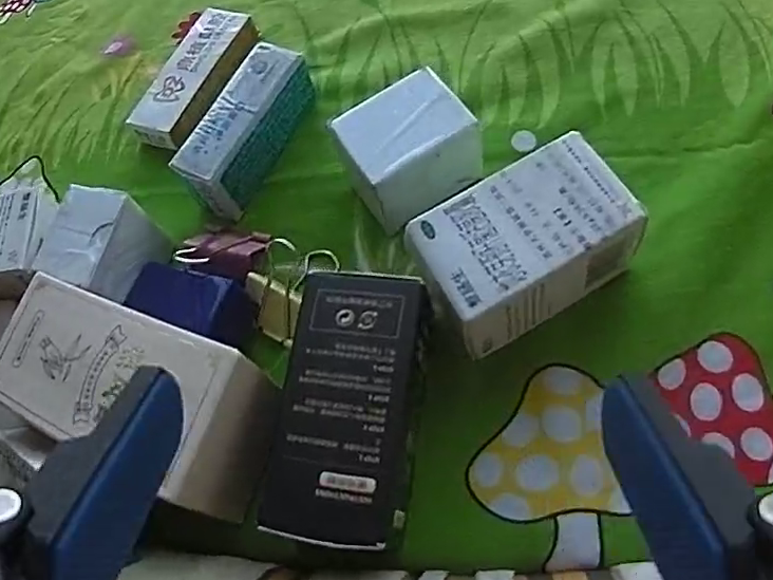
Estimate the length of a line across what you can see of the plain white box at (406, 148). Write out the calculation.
True size ≈ 4.8 cm
Opposite edges: (352, 183), (468, 109)
Size in pixels = √((468 - 352)² + (183 - 109)²) = 138 px
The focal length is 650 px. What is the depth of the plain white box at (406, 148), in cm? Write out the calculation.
Distance = focal length × true size / size in pixels = 650 × 4.8 / 138 = 22.6 cm
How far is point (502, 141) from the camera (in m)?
0.264
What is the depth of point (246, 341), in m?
0.236
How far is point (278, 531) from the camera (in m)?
0.166
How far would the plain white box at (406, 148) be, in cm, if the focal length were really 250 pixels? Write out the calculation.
Distance = focal length × true size / size in pixels = 250 × 4.8 / 138 = 8.7 cm
